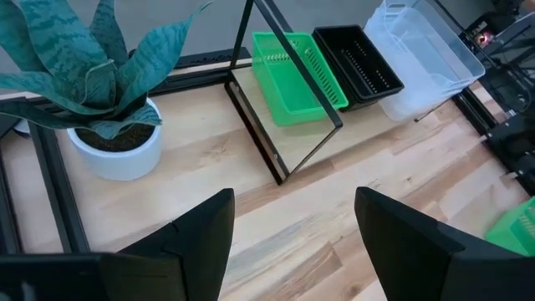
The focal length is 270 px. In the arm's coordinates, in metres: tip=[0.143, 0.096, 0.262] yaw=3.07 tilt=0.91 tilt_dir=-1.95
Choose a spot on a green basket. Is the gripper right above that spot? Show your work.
Green basket: pixel (296, 108)
Where the gripper would land: (199, 267)
Offset right in the picture ≈ 0.106 m
Offset up in the picture ≈ 0.221 m
Picture right, in the arm's axes = (cos(yaw), sin(yaw)) = (cos(3.07), sin(3.07)) = (-0.997, 0.072)
Picture up, in the arm's axes = (-sin(yaw), cos(yaw)) = (-0.072, -0.997)
Move = offset right × picture right + offset up × picture up = 0.106 × (-0.997, 0.072) + 0.221 × (-0.072, -0.997) = (-0.122, -0.213) m
New position = tip + move = (0.143, 0.096) + (-0.122, -0.213) = (0.021, -0.117) m
Length of the move = √((-0.122)² + (-0.213)²) = 0.245 m
Lined up (within 0.02 m)? 0.245 ≥ 0.02, so no
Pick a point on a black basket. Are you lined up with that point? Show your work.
Black basket: pixel (369, 80)
Where the gripper would land: (199, 267)
Offset right in the picture ≈ 0.253 m
Offset up in the picture ≈ 0.317 m
Picture right, in the arm's axes = (cos(yaw), sin(yaw)) = (cos(3.07), sin(3.07)) = (-0.997, 0.072)
Picture up, in the arm's axes = (-sin(yaw), cos(yaw)) = (-0.072, -0.997)
Move = offset right × picture right + offset up × picture up = 0.253 × (-0.997, 0.072) + 0.317 × (-0.072, -0.997) = (-0.275, -0.298) m
New position = tip + move = (0.143, 0.096) + (-0.275, -0.298) = (-0.132, -0.202) m
Length of the move = √((-0.275)² + (-0.298)²) = 0.405 m
Lined up (within 0.02 m)? 0.405 ≥ 0.02, so no
